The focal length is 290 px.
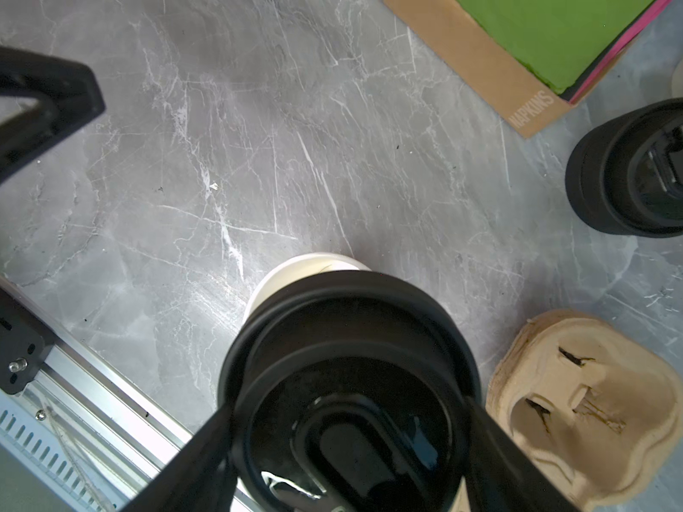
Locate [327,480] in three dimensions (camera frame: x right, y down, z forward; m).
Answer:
(-0.004, 0.060, 0.084)

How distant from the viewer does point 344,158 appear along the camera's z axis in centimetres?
25.7

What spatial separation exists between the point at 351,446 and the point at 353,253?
18.6 centimetres

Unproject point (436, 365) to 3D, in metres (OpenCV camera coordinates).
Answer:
(0.026, 0.028, 0.079)

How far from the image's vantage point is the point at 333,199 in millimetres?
260

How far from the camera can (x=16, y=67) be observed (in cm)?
7.6

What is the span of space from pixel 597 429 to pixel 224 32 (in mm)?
430

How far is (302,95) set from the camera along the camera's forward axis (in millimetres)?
258

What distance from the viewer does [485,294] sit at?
25.0 centimetres

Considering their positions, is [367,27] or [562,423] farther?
[367,27]

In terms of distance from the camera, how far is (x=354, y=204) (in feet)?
0.848

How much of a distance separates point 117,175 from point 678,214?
0.457 metres

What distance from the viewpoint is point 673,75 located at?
0.729ft

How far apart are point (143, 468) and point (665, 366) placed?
439 millimetres

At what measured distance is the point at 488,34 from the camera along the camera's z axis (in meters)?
0.188

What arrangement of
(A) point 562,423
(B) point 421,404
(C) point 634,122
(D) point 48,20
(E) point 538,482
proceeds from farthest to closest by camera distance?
(D) point 48,20 > (A) point 562,423 > (C) point 634,122 > (B) point 421,404 > (E) point 538,482

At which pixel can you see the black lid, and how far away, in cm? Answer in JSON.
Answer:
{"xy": [349, 309], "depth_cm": 8.4}

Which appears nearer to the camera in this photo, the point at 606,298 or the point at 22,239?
the point at 606,298
